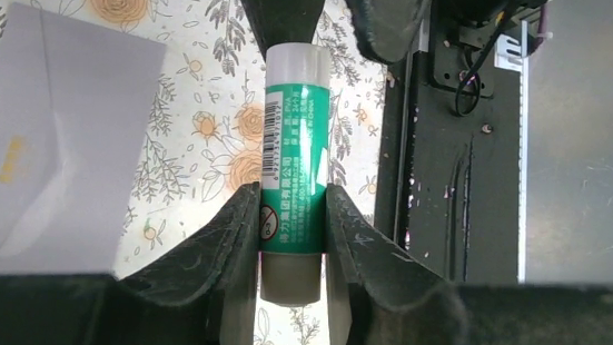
Give me the width of the green glue stick at x=295, y=160, please. Use centimetres. Use a full sentence.
The width of the green glue stick at x=295, y=160 is 1.9 cm.
Between the green glue stick at x=295, y=160 and the pale grey-lavender envelope at x=42, y=180, which is at greater depth? Use a full sentence.
Of the green glue stick at x=295, y=160 and the pale grey-lavender envelope at x=42, y=180, the one farther from the camera is the pale grey-lavender envelope.
how big is the green glue stick at x=295, y=160 lengthwise
Use centimetres. Use a full sentence.
At its longest, the green glue stick at x=295, y=160 measures roughly 7.3 cm.
How far is the pale grey-lavender envelope at x=42, y=180 to the green glue stick at x=295, y=160? Use centimetres. Use a full sentence.
As the crow flies, the pale grey-lavender envelope at x=42, y=180 to the green glue stick at x=295, y=160 is 26.3 cm.
